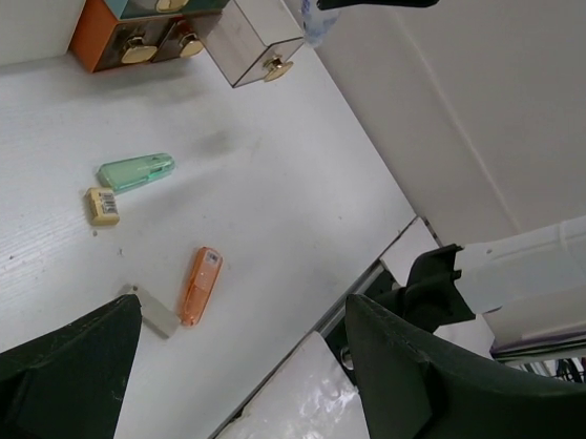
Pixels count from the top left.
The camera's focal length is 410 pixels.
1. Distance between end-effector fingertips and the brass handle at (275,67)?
0.36 meters
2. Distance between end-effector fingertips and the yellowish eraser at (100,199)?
0.26 meters
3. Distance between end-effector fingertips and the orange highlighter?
0.27 meters
